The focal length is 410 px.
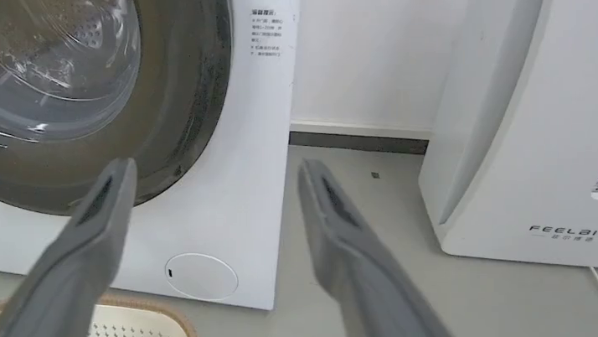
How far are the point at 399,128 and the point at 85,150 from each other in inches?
30.31

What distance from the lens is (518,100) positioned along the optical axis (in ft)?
2.028

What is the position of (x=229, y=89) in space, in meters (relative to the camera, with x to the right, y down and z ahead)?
(-0.072, -0.084, 0.428)

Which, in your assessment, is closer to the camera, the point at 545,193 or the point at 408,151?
the point at 545,193

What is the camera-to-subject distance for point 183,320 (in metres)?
0.486

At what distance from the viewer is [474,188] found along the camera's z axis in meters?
0.725

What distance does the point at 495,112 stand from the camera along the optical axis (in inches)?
26.43

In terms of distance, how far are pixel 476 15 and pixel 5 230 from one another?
811mm

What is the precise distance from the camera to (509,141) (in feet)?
2.146

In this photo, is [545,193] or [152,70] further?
[545,193]

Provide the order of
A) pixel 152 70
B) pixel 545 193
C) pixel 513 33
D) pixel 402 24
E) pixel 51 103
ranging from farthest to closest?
pixel 402 24 > pixel 545 193 > pixel 513 33 > pixel 51 103 > pixel 152 70

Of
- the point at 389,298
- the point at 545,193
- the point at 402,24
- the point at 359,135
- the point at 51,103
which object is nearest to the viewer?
the point at 389,298

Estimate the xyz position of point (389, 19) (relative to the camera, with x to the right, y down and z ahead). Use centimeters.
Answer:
(18.3, -30.7, 88.8)

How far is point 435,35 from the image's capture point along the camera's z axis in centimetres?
90.8

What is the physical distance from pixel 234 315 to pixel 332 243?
2.105 feet

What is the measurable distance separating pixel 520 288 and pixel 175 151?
65.9 centimetres

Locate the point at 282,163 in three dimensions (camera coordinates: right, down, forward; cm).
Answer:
(-1.9, -0.6, 48.7)

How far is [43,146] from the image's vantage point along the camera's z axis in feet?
1.512

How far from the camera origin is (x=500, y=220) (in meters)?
0.760

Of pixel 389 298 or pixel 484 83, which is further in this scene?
pixel 484 83

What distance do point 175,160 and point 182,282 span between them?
270 mm

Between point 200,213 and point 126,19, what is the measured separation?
0.851ft

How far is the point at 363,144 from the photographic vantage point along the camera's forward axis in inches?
42.22
